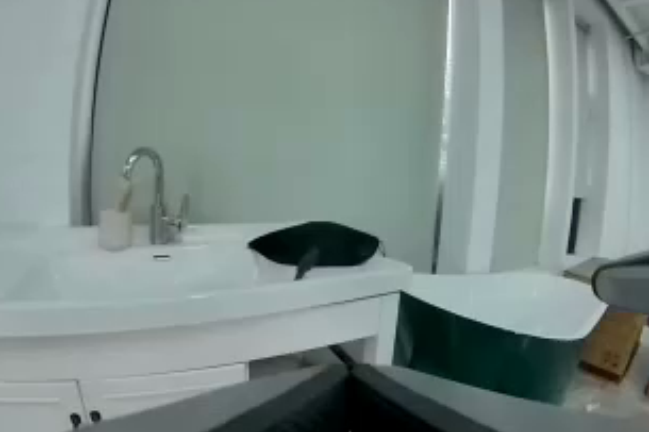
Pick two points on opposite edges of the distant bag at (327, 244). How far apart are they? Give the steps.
Real size: about 28.7 cm
Edges: (265, 258), (371, 235)
Size in pixels = sqrt((371 - 265)^2 + (258 - 235)^2) = 108 px
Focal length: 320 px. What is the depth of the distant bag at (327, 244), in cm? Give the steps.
Distance from the camera = focal length * real size / size in pixels = 320 * 28.7 / 108 = 85.0 cm
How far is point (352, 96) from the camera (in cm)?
126.3
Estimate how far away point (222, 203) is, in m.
1.054
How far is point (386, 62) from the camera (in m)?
1.328
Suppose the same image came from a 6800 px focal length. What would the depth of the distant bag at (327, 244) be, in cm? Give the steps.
Distance from the camera = focal length * real size / size in pixels = 6800 * 28.7 / 108 = 1807.0 cm
